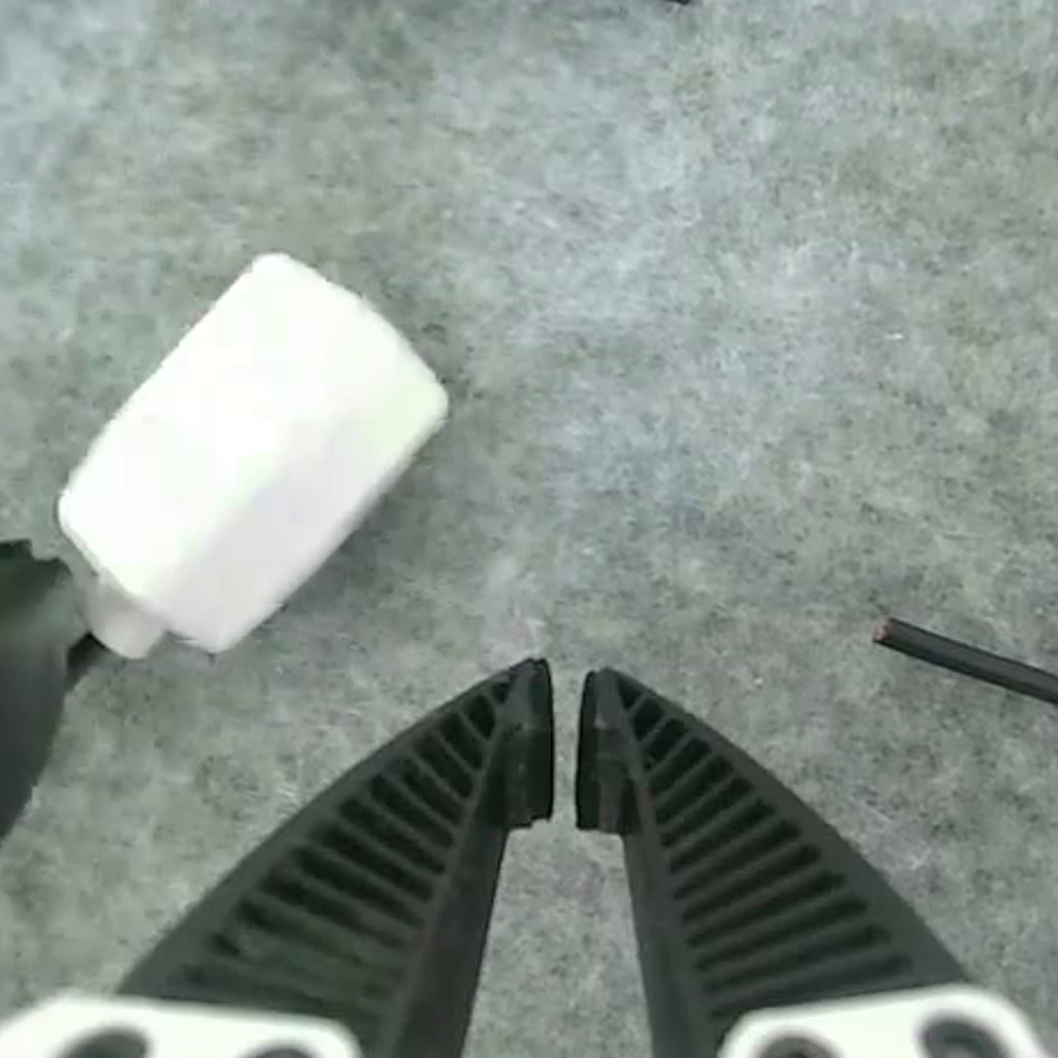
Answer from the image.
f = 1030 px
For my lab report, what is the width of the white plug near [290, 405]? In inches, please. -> That'd be about 1.3 in.
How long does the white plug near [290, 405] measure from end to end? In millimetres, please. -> I'd guess 57 mm.
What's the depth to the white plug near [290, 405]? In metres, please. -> About 0.134 m from the camera.
